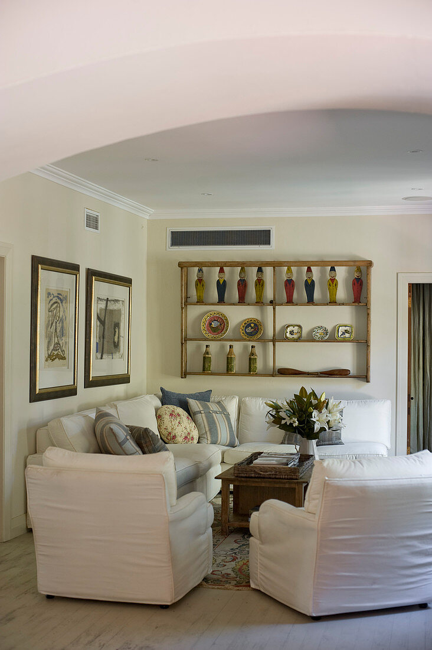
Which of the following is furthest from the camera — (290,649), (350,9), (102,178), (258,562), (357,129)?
(102,178)

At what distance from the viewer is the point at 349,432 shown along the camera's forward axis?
603cm

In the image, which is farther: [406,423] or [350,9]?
[406,423]

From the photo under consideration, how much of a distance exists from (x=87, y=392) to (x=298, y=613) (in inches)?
117

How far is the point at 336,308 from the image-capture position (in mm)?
6652

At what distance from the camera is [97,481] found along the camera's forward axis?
315cm

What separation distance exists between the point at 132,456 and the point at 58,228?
2.57m

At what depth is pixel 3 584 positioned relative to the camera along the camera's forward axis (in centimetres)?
363

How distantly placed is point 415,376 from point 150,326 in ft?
10.2

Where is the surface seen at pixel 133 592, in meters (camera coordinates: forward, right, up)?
(3.21, -0.42, -1.34)

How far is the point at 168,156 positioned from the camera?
4781 millimetres

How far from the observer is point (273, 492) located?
4582 millimetres

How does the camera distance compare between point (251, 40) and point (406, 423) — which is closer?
point (251, 40)

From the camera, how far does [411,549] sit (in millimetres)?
3051

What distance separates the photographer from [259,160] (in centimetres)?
491

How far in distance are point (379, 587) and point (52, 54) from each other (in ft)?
8.87

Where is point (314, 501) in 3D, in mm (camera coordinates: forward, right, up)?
(2986, 463, -824)

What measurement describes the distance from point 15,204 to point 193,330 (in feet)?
9.27

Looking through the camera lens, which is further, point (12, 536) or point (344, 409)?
point (344, 409)

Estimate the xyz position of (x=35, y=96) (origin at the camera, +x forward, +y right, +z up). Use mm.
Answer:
(1816, -515, 649)

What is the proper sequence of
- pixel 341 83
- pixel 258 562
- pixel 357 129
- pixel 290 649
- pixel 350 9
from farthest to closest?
1. pixel 357 129
2. pixel 258 562
3. pixel 290 649
4. pixel 341 83
5. pixel 350 9

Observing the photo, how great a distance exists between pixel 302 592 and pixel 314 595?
0.07 m

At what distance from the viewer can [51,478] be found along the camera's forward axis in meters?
3.24
